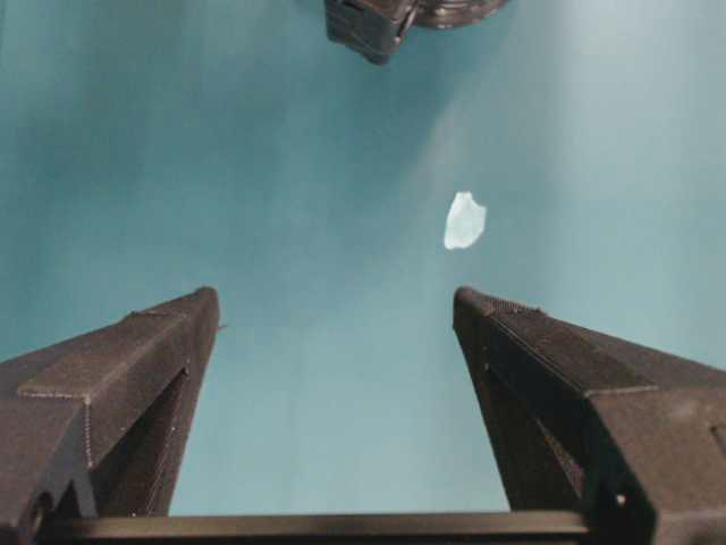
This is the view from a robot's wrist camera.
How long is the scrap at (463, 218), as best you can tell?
1.9 centimetres

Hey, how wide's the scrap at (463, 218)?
1.2 centimetres

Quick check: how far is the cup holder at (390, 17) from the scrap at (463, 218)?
8.0 centimetres

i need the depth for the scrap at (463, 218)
23.4 centimetres

